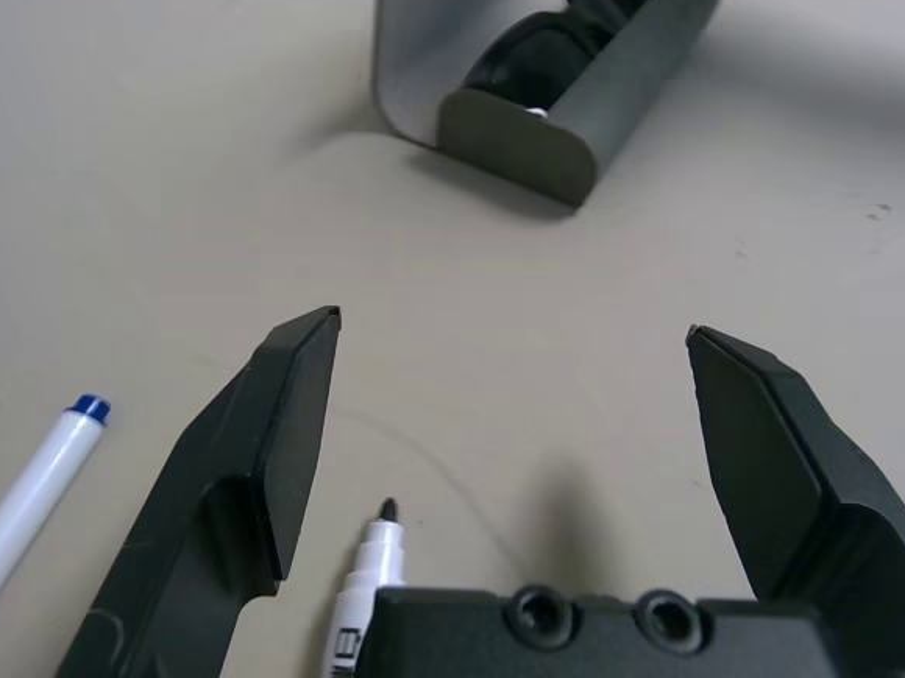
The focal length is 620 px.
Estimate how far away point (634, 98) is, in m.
0.203
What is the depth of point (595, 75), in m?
0.200
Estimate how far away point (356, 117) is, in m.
0.229
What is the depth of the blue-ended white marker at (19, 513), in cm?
14.2
